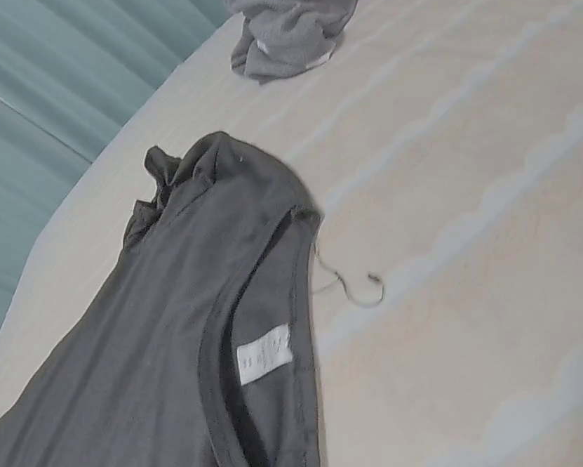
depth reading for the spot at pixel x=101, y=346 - 28.6 cm
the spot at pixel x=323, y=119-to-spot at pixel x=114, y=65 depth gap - 109.7 cm
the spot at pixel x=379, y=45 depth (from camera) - 30.9 cm
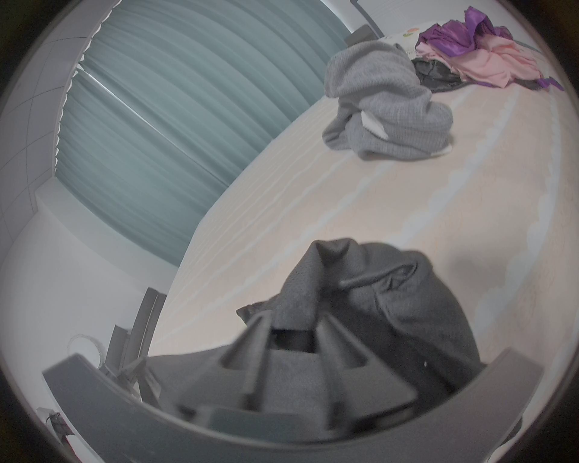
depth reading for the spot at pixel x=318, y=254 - 11.1 cm
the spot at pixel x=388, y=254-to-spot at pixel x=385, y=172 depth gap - 5.2 cm
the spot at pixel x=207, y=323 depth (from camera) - 22.8 cm
